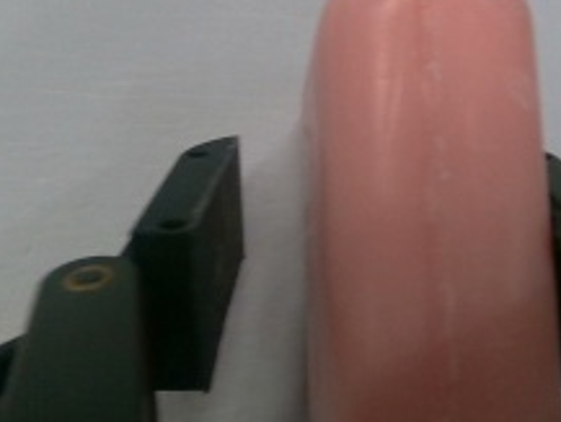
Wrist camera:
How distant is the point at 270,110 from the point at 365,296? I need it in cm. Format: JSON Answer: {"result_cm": 7.0}
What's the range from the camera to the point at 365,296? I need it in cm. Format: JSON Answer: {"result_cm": 6.1}
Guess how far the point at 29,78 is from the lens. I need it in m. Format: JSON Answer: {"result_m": 0.122}
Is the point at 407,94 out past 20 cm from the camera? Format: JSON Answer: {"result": false}
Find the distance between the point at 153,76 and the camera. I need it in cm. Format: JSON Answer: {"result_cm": 12.3}
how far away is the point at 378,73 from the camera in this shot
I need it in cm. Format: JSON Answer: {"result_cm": 7.0}
